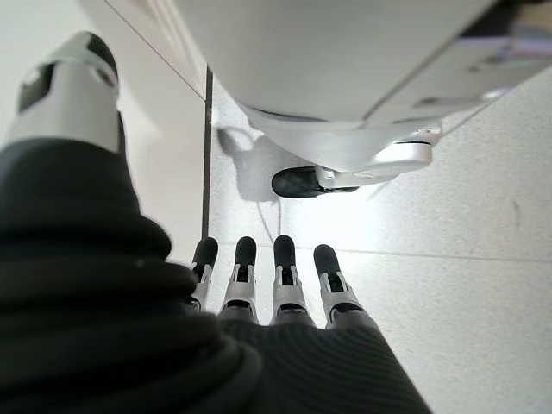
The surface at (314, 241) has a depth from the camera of 573 mm.
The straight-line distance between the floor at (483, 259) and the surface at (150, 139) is 636 mm.
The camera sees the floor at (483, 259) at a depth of 539 mm.
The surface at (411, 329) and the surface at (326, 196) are 307 mm apart.
